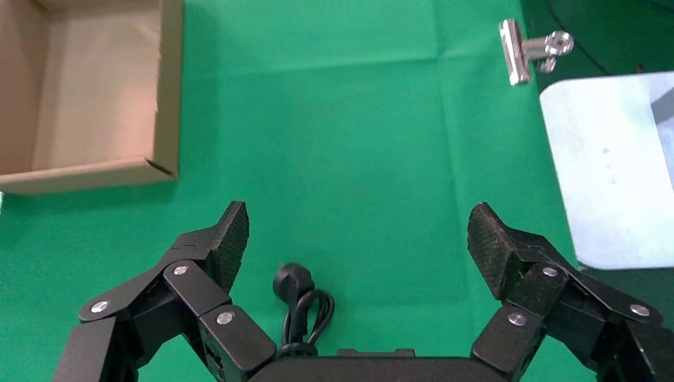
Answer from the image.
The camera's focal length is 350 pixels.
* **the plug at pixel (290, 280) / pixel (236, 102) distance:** 21cm
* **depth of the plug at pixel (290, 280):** 31cm
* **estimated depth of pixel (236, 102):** 38cm
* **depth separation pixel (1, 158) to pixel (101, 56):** 5cm
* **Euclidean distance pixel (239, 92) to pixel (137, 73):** 12cm
